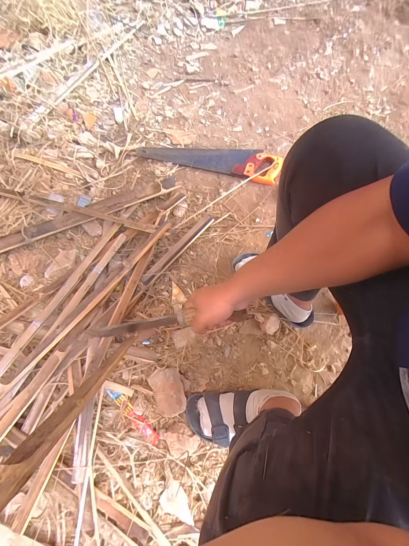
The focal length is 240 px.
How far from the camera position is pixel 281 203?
1.355 ft

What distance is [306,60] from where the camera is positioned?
117.4 cm

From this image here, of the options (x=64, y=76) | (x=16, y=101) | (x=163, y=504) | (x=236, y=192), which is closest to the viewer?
(x=163, y=504)

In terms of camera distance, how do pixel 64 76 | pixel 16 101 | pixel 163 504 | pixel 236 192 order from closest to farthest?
pixel 163 504 → pixel 236 192 → pixel 16 101 → pixel 64 76

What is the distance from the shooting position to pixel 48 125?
3.224 feet

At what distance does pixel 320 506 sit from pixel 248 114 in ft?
3.901

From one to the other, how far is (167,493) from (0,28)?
7.409ft

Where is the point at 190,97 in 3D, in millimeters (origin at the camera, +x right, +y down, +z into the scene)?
(-64, -787, 1098)

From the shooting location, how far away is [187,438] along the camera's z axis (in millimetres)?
562

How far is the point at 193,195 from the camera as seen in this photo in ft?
2.831

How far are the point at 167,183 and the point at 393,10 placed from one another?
187.3 cm

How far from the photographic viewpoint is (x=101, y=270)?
0.687 metres

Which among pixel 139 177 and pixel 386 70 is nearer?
pixel 139 177

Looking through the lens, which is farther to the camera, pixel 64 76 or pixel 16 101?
pixel 64 76

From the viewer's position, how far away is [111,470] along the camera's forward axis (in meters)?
0.561

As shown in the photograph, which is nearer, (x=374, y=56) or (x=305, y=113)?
(x=305, y=113)

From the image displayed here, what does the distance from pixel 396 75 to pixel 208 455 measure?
1720mm

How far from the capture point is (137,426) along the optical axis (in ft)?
1.904

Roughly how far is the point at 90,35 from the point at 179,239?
1.330m

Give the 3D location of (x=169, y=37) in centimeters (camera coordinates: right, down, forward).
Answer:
(-18.7, -125.6, 130.6)

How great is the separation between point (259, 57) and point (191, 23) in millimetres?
461

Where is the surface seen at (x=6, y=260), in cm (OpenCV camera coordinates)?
(-59.9, -3.7, 74.2)

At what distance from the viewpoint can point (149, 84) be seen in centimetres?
114.6
